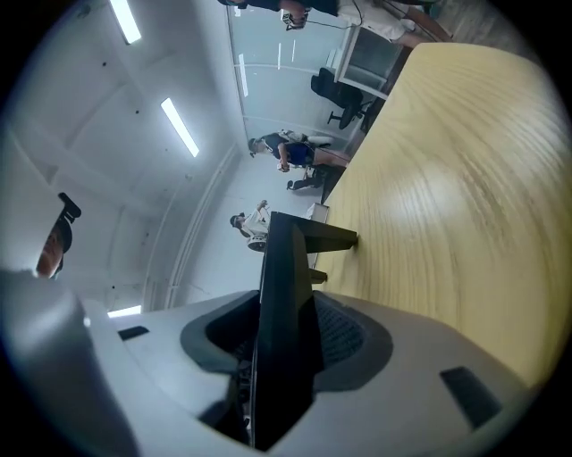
Estimate the distance that separates the surface at x=323, y=116 and the surface at x=340, y=240. [m] Tell me briefly.
Best guess: 2.8 metres.
Depth estimate for the surface at x=239, y=103, please. [m] Tell me briefly.
Roughly 2.1 metres from the viewpoint.
By how much does the camera's distance to the surface at x=295, y=186 exceed its distance to the surface at x=323, y=281 (m)? Tell me briefly.
Roughly 3.0 metres farther from the camera.
From the surface at x=239, y=103, how far is the surface at x=189, y=253 (m)? Tell me briefly.
About 3.4 metres apart.
Is the surface at x=340, y=240 set back farther from the camera than the surface at x=189, y=253?
no
